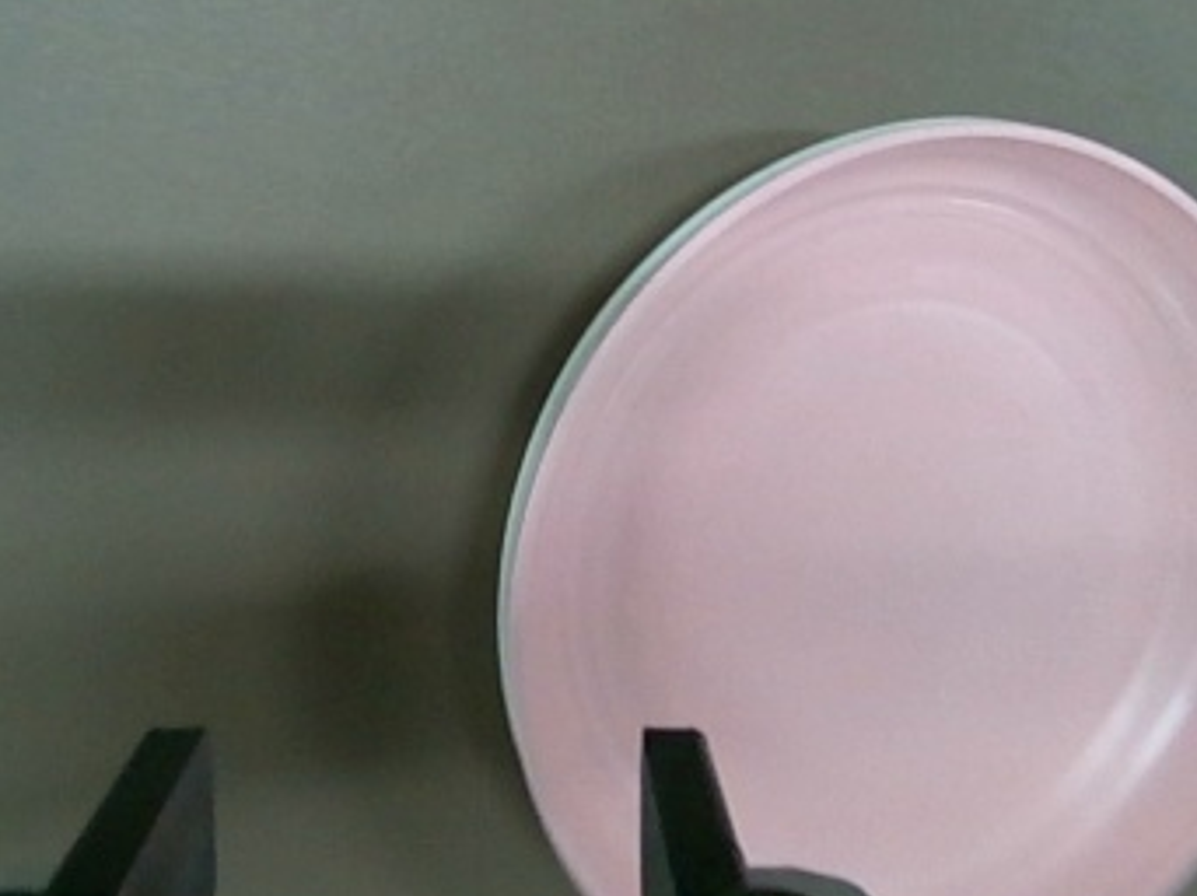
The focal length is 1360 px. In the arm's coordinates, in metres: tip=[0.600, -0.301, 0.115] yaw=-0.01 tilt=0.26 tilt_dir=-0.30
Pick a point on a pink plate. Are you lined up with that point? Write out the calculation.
Pink plate: at (922, 495)
Spot straight below the gripper: (312, 495)
Error right in the image ≈ 0.137 m
Error up in the image ≈ -0.012 m
Image right, in the arm's axes = (cos(yaw), sin(yaw)) = (cos(-0.01), sin(-0.01)) = (1.000, -0.010)
Image up, in the arm's axes = (-sin(yaw), cos(yaw)) = (0.010, 1.000)
Move = error right × image right + error up × image up = 0.137 × (1.000, -0.010) + (-0.012) × (0.010, 1.000) = (0.137, -0.013) m
Target = tip + move = (0.600, -0.301) + (0.137, -0.013) = (0.737, -0.314) m
Length of the move = √(0.137² + (-0.013)²) = 0.138 m
Lined up (within 0.02 m)? 0.138 ≥ 0.02, so no
